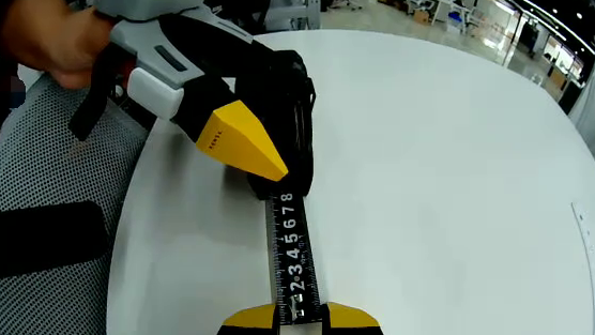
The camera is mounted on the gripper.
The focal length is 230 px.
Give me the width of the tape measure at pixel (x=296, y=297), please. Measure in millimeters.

23 mm

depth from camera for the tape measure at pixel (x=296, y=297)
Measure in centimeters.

11.0 cm

